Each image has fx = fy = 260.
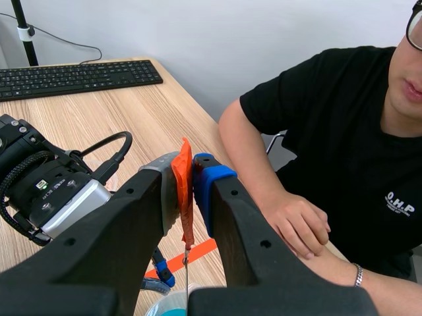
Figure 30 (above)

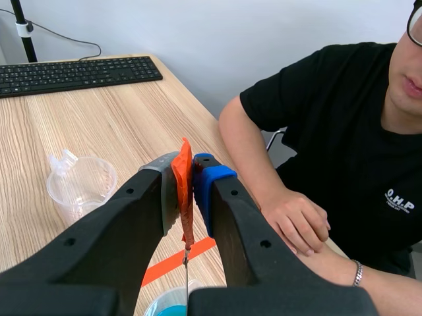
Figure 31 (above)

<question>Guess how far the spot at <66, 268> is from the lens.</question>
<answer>approximately 2.1 inches</answer>
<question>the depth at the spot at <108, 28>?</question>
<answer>approximately 32.4 inches</answer>
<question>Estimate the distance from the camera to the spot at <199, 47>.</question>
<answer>approximately 32.7 inches</answer>
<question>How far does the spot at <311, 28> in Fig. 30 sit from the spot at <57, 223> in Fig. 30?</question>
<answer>approximately 31.8 inches</answer>
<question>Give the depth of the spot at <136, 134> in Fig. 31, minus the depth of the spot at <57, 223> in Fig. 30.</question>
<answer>15.6 inches</answer>
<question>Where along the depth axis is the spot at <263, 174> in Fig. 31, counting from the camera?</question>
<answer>approximately 20.1 inches</answer>
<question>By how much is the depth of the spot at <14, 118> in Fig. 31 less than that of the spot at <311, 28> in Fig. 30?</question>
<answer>8.1 inches</answer>
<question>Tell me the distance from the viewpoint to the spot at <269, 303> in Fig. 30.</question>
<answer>approximately 1.7 inches</answer>
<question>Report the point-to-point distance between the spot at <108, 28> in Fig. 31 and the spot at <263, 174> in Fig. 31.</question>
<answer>approximately 27.7 inches</answer>
